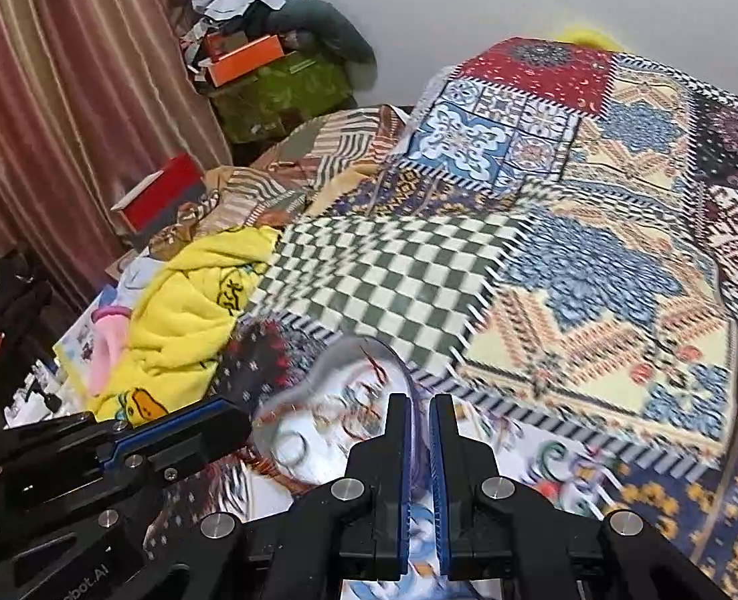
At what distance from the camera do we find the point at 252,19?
1.24 m

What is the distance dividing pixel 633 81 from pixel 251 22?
1.34 meters

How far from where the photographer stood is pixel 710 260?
284 millimetres

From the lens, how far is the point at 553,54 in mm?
549

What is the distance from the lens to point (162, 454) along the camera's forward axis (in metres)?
0.12

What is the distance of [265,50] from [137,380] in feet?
4.27

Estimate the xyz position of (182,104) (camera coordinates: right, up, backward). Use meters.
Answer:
(-0.833, 0.848, -1.535)

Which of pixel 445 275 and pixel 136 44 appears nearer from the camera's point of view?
pixel 445 275

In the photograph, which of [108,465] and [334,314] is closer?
[108,465]

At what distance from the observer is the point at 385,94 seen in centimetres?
165.9

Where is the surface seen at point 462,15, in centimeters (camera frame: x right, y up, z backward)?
(30.3, 101.0, -118.6)

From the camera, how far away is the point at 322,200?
23.70 inches

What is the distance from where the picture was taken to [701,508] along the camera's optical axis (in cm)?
14.1

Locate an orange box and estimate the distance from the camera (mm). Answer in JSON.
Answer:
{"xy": [245, 58], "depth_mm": 1278}

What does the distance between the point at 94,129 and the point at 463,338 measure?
71.10 inches

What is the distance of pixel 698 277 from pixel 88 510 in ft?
1.27

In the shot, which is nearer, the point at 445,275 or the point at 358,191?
the point at 445,275

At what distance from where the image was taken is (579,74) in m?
0.52
